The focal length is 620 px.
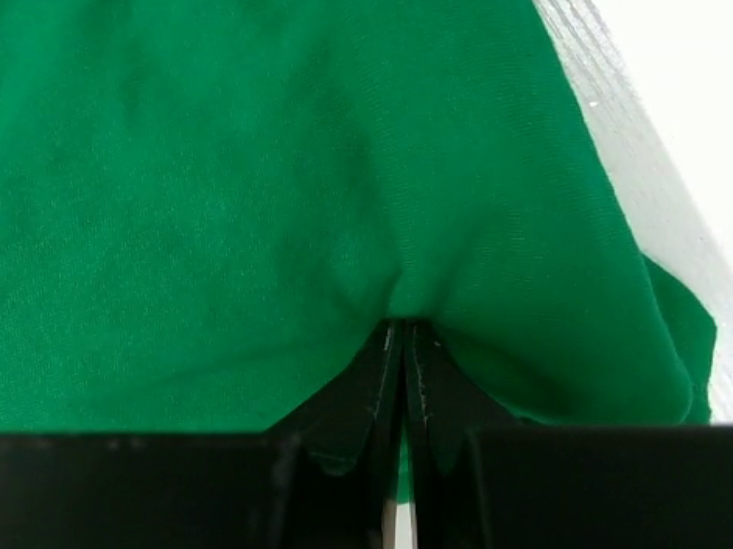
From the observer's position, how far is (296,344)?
0.472ft

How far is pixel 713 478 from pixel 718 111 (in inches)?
5.06

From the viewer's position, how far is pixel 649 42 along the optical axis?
0.440 feet

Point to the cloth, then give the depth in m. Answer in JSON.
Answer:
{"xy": [221, 126], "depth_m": 0.136}

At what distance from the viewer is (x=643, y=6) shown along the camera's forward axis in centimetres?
13.3

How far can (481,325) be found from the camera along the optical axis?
5.12 inches

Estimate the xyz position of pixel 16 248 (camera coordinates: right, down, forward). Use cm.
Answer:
(-7.9, -0.6, 14.2)

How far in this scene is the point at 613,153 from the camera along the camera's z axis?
0.461 ft

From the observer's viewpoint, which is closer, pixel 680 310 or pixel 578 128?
pixel 578 128

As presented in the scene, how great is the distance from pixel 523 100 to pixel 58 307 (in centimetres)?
11.2

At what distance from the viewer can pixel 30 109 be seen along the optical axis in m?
0.137

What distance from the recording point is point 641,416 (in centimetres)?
12.3

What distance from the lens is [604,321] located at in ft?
0.398

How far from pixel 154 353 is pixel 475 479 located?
0.403ft

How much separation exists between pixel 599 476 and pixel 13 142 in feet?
0.477

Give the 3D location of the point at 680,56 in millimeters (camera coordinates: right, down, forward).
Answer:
(72, -50, 133)
